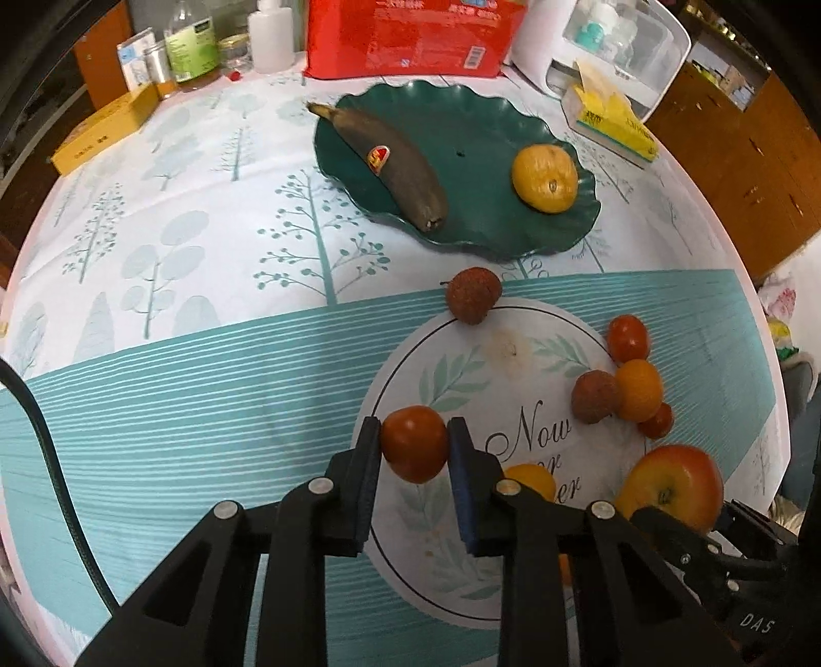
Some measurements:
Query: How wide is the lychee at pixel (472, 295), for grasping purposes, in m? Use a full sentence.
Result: The width across the lychee at pixel (472, 295) works out to 0.032 meters.
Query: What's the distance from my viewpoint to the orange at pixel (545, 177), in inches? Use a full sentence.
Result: Along the camera's viewing axis, the orange at pixel (545, 177) is 7.3 inches out.
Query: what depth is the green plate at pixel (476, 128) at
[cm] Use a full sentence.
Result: Seen from the camera, the green plate at pixel (476, 128) lies at a depth of 25.1 centimeters.
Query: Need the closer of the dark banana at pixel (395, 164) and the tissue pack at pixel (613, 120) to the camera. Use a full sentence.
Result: Of the dark banana at pixel (395, 164) and the tissue pack at pixel (613, 120), the camera is closer to the dark banana.
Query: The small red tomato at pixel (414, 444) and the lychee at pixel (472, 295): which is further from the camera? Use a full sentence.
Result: Comparing how far the small red tomato at pixel (414, 444) and the lychee at pixel (472, 295) are from the camera, the farther is the lychee.
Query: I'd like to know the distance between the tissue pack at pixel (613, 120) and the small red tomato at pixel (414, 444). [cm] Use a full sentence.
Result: The Euclidean distance from the tissue pack at pixel (613, 120) to the small red tomato at pixel (414, 444) measures 45.3 centimeters.
